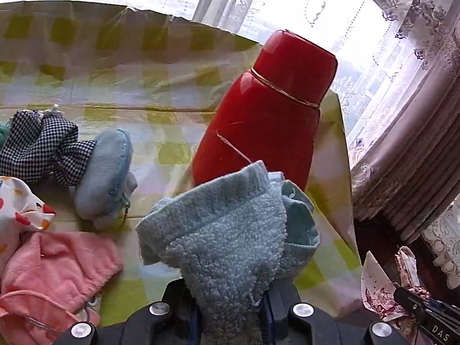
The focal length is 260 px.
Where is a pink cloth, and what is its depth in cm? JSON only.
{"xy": [55, 281], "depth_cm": 17.2}
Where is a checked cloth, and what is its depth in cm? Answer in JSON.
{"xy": [42, 149], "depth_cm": 22.0}
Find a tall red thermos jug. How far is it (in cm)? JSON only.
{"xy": [268, 119], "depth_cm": 26.7}
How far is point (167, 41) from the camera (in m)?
0.507
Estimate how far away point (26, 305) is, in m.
0.128
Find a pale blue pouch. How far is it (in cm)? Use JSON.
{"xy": [106, 175], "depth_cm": 23.1}
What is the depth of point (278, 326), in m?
0.073
